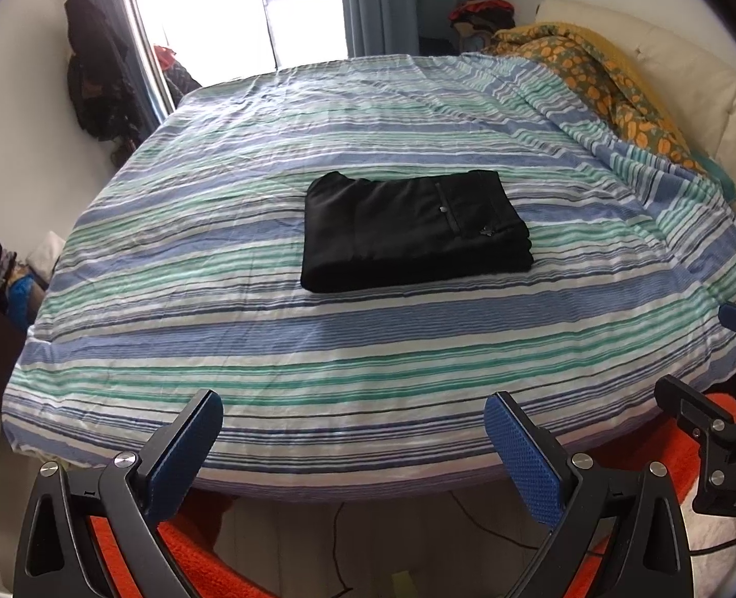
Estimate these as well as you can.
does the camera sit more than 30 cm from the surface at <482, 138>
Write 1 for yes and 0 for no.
1
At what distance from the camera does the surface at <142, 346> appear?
Roughly 36.2 cm.
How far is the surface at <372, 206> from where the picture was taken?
Roughly 47.3 cm.
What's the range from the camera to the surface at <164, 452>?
Roughly 6.9 cm.
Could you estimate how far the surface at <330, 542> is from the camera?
Roughly 57.5 cm.
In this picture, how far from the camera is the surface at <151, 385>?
Roughly 32.3 cm.
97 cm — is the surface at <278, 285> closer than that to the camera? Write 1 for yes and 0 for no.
1
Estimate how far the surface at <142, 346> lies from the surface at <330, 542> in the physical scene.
Roughly 60.0 cm.
